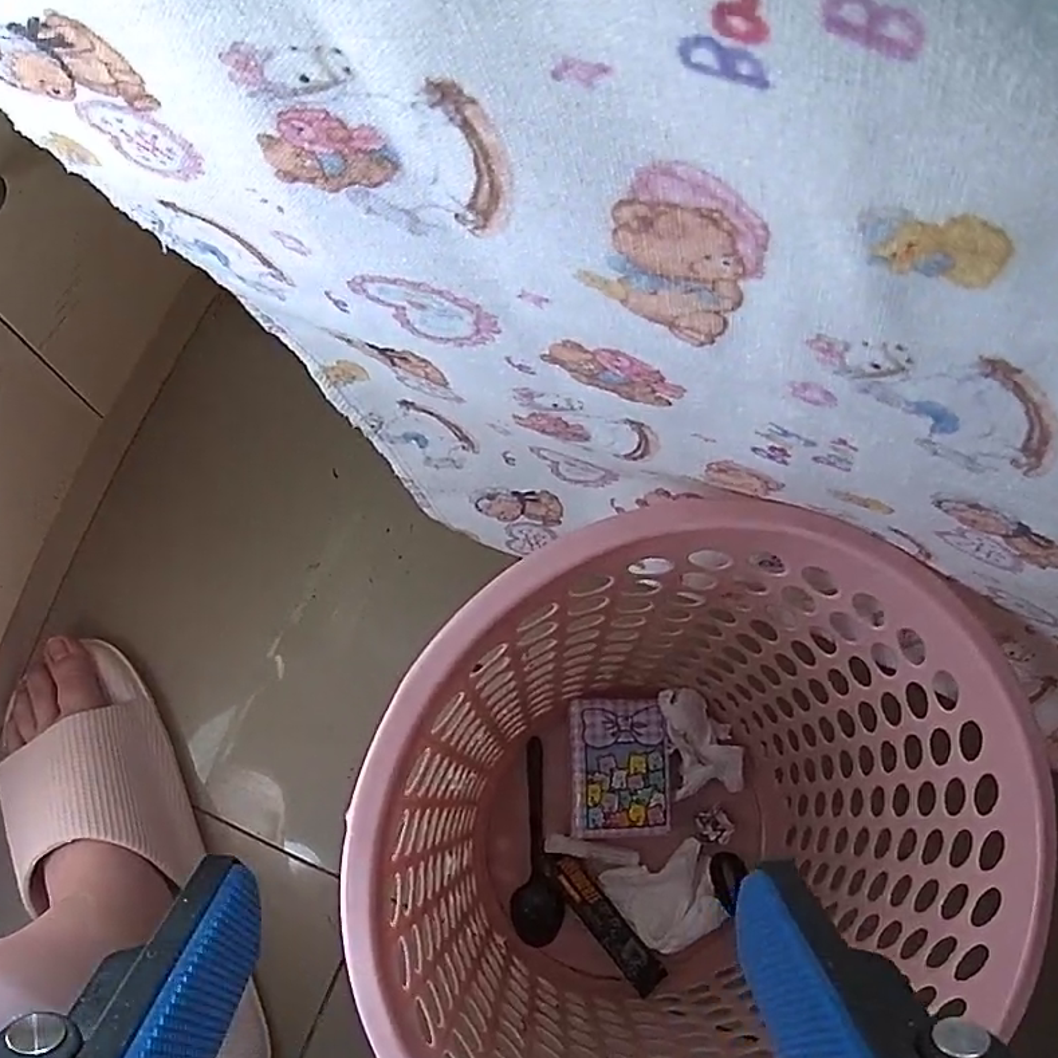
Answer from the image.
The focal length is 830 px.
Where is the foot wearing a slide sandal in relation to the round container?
The foot is on the tiled floor to the left of the container.
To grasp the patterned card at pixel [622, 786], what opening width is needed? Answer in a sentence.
I'd say 54 mm.
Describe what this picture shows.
A gripper with blue-padded jaws is above a pink perforated basket holding a black spoon, a colorful patterned item, a dark packet and crumpled white tissues, beside a bear-print cloth and a sandaled foot on a tiled floor.
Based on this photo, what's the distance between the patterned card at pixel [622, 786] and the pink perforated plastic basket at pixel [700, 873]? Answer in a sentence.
My estimate is 69 mm.
